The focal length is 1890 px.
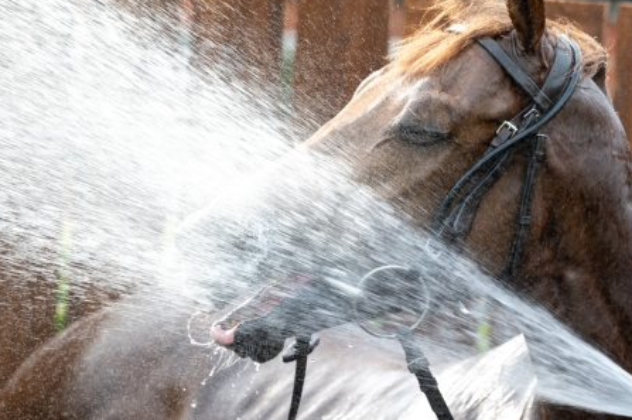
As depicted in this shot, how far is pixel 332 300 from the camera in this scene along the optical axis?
4.39m

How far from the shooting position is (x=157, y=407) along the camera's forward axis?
5.91 metres

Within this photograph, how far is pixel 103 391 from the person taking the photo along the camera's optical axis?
19.9 feet

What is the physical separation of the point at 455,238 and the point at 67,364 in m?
2.30

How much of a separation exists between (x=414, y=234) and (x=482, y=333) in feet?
2.63

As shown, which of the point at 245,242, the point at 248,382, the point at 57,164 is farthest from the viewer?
the point at 57,164

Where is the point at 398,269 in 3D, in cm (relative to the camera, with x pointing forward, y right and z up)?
(446, 19, -14)

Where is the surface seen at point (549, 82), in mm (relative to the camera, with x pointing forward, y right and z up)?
(4415, 544, 296)

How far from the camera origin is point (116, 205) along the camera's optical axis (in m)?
6.91

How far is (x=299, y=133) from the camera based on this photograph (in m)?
7.52

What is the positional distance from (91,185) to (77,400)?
122cm

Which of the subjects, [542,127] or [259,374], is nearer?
[542,127]

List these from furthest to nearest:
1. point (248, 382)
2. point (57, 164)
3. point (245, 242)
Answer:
1. point (57, 164)
2. point (248, 382)
3. point (245, 242)

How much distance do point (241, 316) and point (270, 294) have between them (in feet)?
0.36

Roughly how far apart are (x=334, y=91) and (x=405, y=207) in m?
3.04

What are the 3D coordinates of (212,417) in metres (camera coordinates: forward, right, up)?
(5.70, -0.31, -0.62)

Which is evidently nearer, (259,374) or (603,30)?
(259,374)

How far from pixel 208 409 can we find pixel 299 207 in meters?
1.69

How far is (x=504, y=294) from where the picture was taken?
447 cm

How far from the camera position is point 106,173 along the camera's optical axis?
7179 mm

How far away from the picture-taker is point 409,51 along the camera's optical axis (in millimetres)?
4506

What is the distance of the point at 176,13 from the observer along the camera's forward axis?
7.29 meters

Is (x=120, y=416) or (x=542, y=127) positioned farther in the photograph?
(x=120, y=416)
